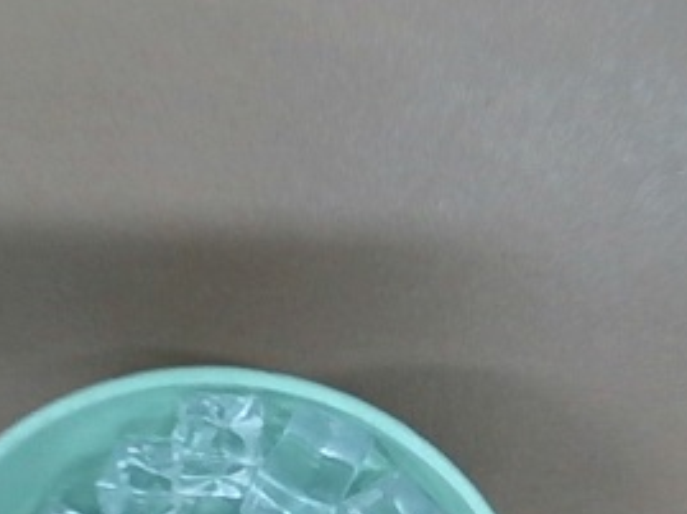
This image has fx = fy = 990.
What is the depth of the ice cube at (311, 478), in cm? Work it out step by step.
True size ≈ 1.9 cm
Endpoints: (268, 454), (344, 497)
Apparent size = sqrt((344 - 268)^2 + (497 - 454)^2) = 87 px
Distance from the camera = focal length * true size / apparent size = 990 * 1.9 / 87 = 21.6 cm
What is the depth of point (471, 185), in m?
0.236
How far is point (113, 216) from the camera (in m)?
0.237
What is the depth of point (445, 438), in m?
0.245
